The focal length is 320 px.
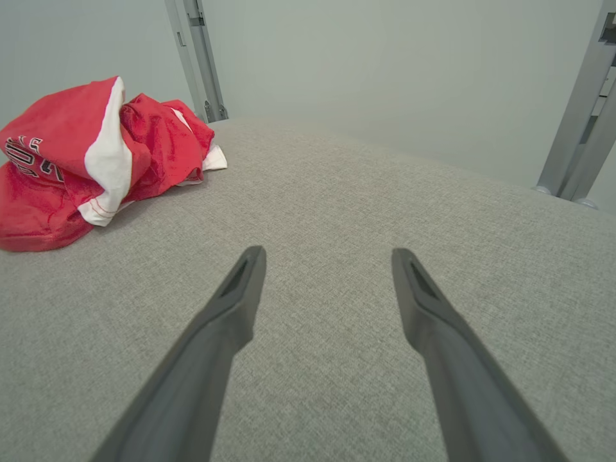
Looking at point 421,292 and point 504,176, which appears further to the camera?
point 504,176

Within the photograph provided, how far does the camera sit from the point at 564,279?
0.635 feet

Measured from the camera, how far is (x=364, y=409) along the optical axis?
146mm

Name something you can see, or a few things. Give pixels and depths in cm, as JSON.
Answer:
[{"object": "garment", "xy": [67, 173], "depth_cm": 28.4}]

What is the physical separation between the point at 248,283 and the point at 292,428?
0.308 feet

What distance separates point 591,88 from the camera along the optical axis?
16.95 inches

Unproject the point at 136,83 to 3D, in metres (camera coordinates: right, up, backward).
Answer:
(-0.456, 0.396, -0.846)

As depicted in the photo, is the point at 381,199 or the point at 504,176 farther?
the point at 504,176

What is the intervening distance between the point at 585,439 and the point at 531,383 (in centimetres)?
2.8

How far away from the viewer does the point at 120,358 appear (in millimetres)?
186

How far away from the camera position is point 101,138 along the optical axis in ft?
0.95

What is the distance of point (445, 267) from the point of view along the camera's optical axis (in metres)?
0.21

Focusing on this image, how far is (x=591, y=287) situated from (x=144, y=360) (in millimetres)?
273

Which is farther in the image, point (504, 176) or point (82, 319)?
point (504, 176)

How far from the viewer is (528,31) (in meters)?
0.45

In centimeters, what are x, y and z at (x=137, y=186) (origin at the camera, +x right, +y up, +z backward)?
(-17.0, 4.5, -32.0)

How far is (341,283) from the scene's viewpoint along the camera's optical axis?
0.679 feet

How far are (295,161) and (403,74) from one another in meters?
0.39
